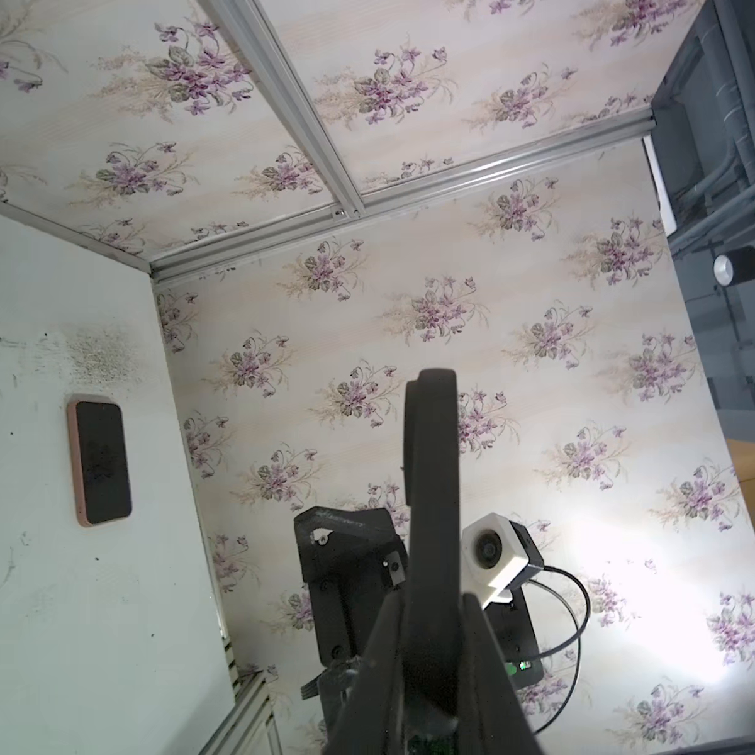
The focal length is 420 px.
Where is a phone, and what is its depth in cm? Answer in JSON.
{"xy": [94, 418], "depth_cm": 56.0}
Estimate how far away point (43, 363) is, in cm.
51.8
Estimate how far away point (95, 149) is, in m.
0.530
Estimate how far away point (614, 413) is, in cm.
78.5
